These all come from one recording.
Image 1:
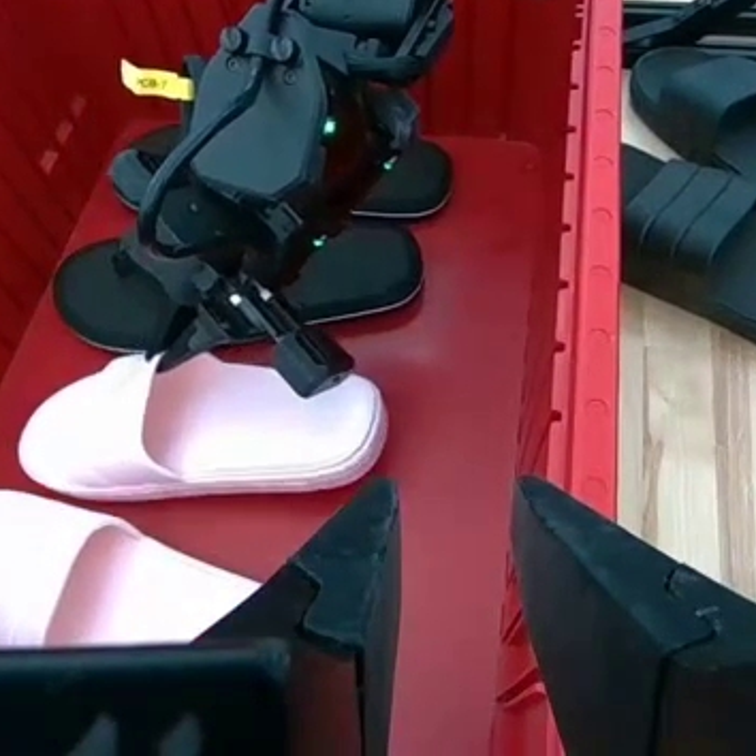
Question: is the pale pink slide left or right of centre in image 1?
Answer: left

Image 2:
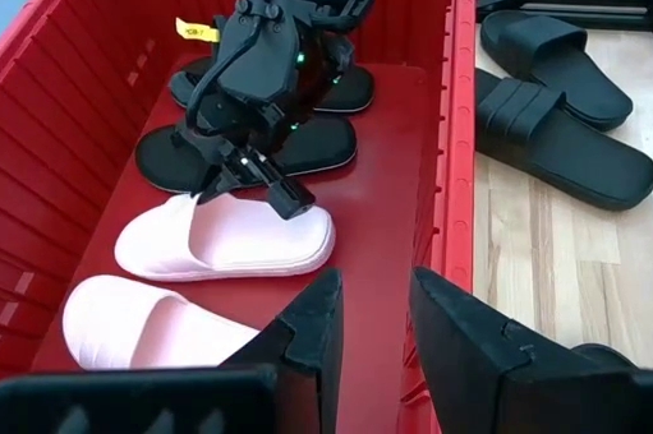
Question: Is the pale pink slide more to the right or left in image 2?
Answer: left

